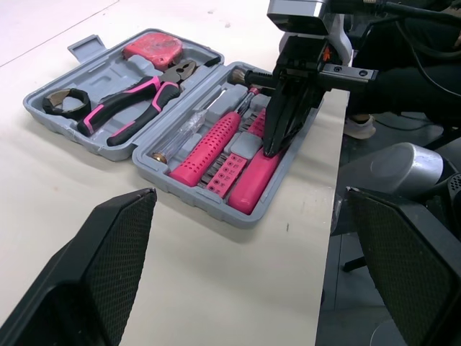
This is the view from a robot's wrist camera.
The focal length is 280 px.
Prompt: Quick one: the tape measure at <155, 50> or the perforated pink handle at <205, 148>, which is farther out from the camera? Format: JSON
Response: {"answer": "tape measure"}

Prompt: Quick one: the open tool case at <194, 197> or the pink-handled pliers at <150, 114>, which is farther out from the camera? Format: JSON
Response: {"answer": "pink-handled pliers"}

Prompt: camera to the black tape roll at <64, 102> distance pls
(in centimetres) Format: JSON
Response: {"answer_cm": 27.5}

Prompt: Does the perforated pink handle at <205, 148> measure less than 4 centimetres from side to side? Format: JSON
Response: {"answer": true}

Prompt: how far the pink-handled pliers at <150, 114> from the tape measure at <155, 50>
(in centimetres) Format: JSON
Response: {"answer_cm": 11.4}

